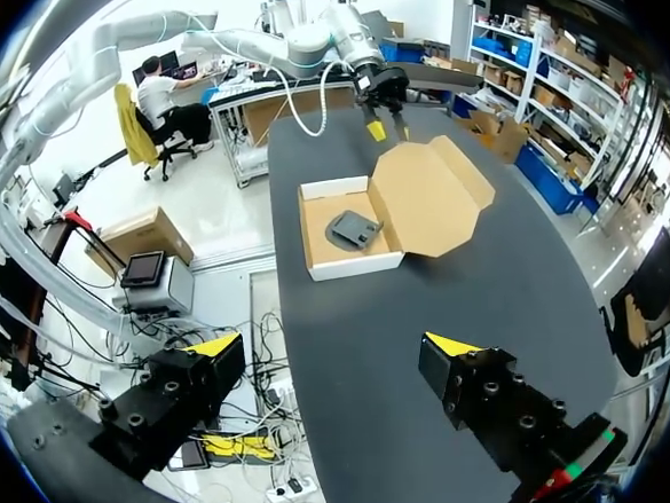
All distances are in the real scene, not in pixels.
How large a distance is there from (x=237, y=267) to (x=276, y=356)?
534mm

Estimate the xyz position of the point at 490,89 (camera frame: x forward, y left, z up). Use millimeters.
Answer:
(2467, -2352, 2453)

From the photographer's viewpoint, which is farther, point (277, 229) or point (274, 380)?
point (274, 380)

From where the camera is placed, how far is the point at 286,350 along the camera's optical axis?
1.064 ft

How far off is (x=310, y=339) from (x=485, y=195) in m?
0.36

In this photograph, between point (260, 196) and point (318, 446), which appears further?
point (260, 196)

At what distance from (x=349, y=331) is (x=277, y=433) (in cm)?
80.1

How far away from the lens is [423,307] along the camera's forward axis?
1.167ft

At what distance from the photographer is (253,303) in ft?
3.72

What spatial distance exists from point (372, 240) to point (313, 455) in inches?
14.35

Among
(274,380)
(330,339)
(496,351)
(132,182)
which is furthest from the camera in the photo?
(132,182)

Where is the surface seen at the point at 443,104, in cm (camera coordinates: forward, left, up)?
(202.0, -114.4, 154.9)

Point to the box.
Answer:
[330, 260]

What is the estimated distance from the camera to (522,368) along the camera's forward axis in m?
0.28

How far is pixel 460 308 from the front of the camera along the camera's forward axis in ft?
1.15

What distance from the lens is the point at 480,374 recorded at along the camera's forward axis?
61mm

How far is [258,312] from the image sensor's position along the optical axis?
110.9 centimetres

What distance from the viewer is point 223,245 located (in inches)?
54.15
